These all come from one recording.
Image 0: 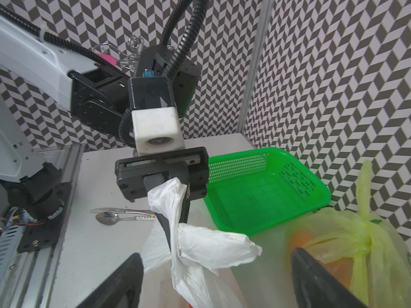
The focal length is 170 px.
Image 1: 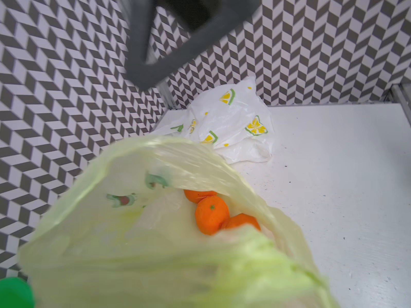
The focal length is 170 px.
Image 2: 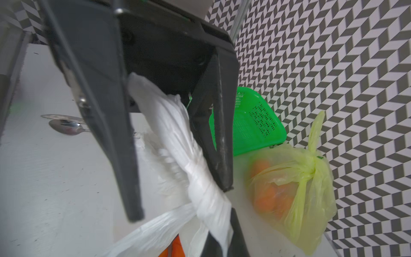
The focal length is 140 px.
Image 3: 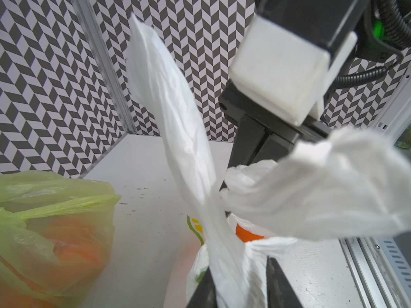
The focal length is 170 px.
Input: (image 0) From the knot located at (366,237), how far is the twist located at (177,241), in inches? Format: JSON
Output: {"result_in": 14}
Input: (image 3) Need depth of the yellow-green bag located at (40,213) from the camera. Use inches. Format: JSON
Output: {"result_in": 11}
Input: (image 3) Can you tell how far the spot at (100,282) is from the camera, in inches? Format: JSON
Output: {"result_in": 13}
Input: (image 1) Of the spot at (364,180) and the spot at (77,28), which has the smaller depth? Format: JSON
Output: {"result": "spot at (364,180)"}
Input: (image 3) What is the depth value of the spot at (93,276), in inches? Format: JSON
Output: {"result_in": 13}
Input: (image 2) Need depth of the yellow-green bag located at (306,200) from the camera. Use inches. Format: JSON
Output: {"result_in": 12}
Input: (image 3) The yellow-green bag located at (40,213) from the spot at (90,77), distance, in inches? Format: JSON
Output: {"result_in": 18}
